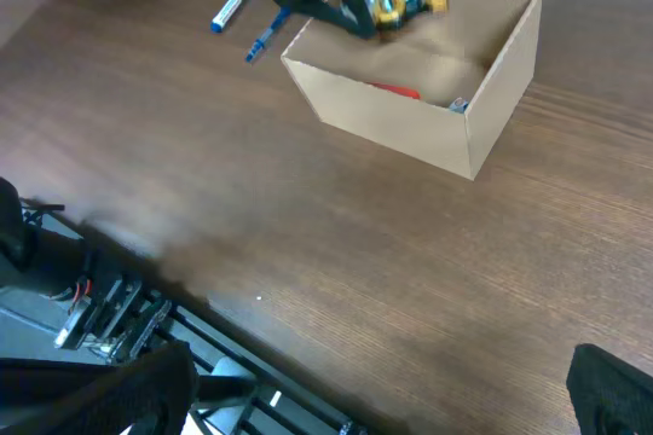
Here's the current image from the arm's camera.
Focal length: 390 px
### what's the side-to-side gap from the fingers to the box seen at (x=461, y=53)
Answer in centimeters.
Right 8.2 cm.

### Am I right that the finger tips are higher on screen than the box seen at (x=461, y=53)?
No.

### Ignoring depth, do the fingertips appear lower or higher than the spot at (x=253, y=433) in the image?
Higher.

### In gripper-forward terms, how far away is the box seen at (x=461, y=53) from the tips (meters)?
0.393 m.

